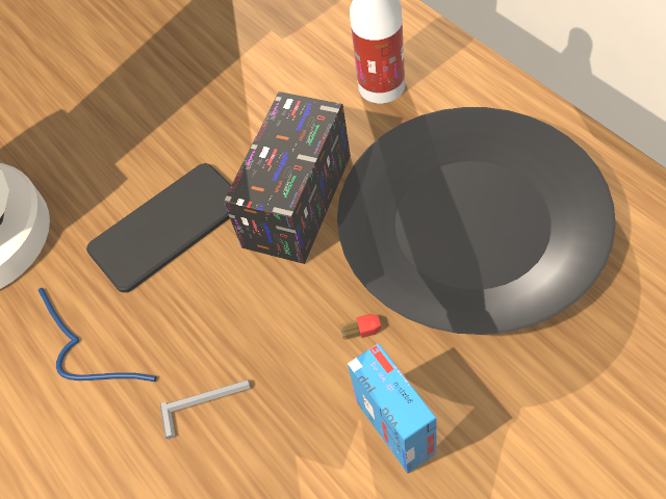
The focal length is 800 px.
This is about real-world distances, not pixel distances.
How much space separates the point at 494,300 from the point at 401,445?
163 millimetres

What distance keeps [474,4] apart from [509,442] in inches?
31.60

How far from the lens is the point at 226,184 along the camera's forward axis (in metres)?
0.750

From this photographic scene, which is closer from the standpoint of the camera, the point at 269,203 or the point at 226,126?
the point at 269,203

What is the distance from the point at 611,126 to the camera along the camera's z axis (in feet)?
3.713

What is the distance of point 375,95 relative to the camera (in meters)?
0.783

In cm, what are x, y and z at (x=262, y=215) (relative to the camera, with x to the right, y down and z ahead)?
(-5.8, -2.8, 65.5)

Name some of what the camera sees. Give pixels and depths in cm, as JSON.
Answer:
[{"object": "phone", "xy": [161, 228], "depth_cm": 73.2}, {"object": "hex key", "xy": [196, 400], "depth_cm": 64.1}, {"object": "plate", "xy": [476, 220], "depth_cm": 70.3}, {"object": "box", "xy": [289, 177], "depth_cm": 66.2}]

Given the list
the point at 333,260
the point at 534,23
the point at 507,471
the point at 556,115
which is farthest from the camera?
the point at 534,23

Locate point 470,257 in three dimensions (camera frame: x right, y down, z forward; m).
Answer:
(0.118, 0.007, 0.685)

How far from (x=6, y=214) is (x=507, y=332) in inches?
17.88

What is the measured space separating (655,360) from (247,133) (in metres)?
0.426

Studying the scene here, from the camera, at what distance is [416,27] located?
2.762ft

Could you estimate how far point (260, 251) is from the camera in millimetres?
711

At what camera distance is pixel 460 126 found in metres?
0.746

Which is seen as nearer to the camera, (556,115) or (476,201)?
(476,201)

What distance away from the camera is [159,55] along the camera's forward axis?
2.830 ft

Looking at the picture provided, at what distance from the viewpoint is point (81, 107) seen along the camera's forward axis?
2.738 ft
